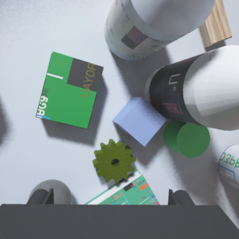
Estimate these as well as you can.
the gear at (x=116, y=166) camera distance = 9.0 inches.
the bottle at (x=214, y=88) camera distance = 5.4 inches.
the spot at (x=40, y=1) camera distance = 8.3 inches.
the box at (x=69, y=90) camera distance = 8.0 inches.
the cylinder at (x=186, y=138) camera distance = 8.9 inches.
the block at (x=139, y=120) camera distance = 8.2 inches.
